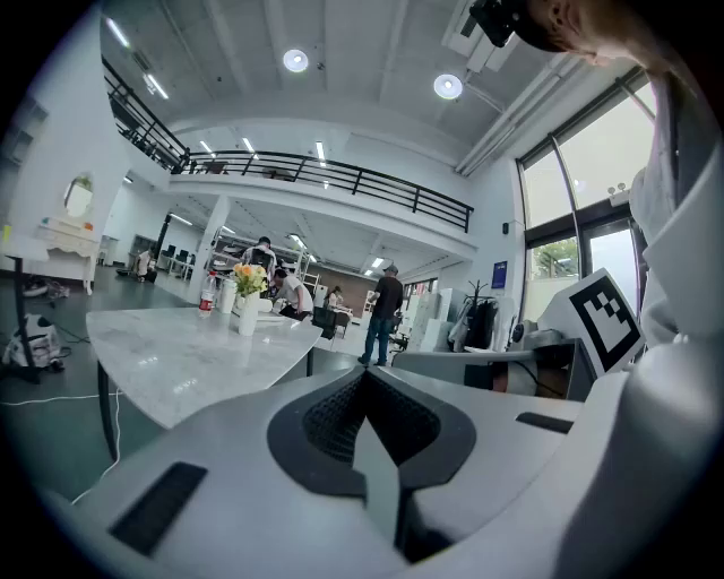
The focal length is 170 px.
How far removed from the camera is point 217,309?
850mm

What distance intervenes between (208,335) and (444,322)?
338.3 centimetres

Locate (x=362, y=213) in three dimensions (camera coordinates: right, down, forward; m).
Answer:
(-0.012, -1.344, 3.050)

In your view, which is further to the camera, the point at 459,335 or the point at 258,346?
the point at 459,335

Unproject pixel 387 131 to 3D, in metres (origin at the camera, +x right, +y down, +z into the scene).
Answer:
(0.604, -3.829, 3.390)

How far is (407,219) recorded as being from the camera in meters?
3.04

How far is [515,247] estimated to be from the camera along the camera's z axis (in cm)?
222.9

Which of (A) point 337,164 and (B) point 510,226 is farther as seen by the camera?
(A) point 337,164

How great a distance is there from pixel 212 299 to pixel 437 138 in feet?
17.31

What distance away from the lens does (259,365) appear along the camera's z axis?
1.532 ft

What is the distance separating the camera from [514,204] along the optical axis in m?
2.30

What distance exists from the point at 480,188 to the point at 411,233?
2320 millimetres

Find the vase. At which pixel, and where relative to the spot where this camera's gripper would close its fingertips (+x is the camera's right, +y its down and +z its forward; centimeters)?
(249, 317), offset (-50.7, 8.9, 55.3)

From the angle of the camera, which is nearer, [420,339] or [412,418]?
[412,418]

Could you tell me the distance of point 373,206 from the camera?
9.833 feet

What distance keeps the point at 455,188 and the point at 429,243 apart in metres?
1.98

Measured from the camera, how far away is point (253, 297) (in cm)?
67.7

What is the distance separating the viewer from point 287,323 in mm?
1119
